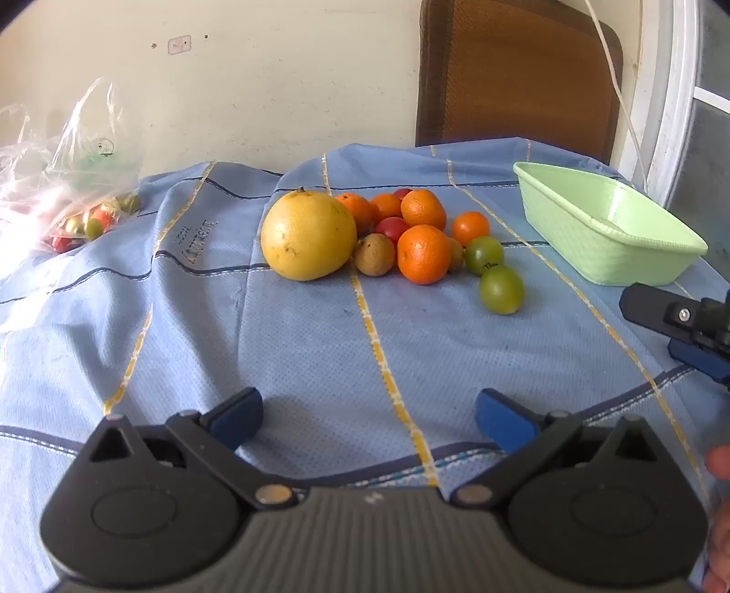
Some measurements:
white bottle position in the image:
no white bottle in this image
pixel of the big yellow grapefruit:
(308, 235)
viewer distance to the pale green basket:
182 mm
